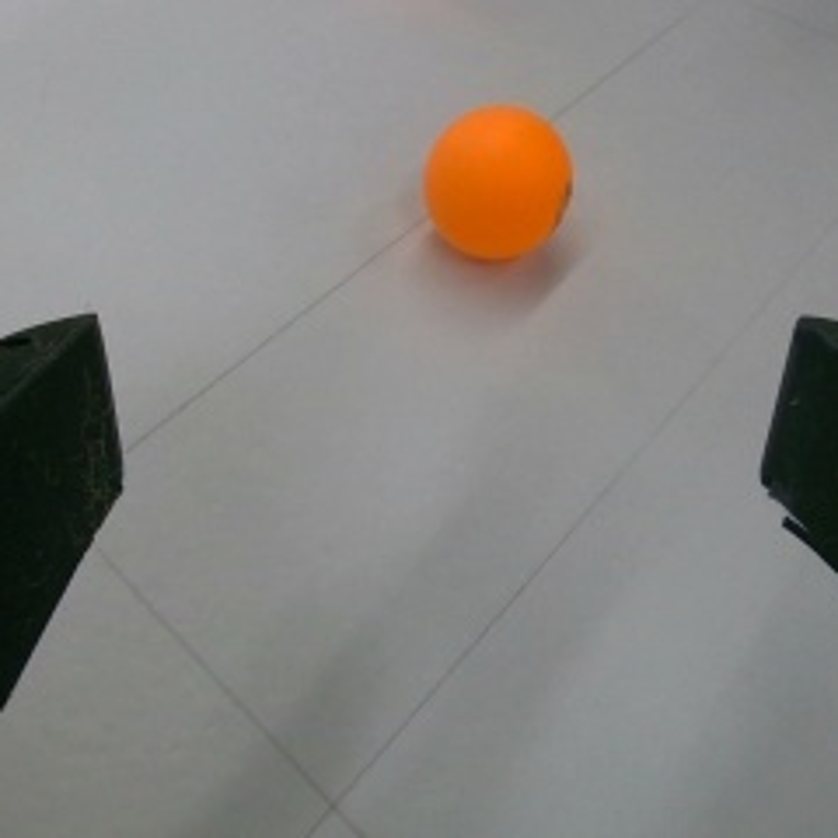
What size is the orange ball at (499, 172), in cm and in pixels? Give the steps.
True size ≈ 3.9 cm
Edges: (499, 106), (499, 260)
Apparent size = 260 − 106 = 154 px
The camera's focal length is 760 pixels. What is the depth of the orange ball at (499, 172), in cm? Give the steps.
Distance from the camera = focal length × true size / apparent size = 760 × 3.9 / 154 = 19.2 cm
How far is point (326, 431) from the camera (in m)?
0.188
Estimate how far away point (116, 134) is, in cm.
24.9
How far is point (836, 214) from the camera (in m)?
0.229
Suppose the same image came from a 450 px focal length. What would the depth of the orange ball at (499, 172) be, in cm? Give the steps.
Distance from the camera = focal length × true size / apparent size = 450 × 3.9 / 154 = 11.4 cm
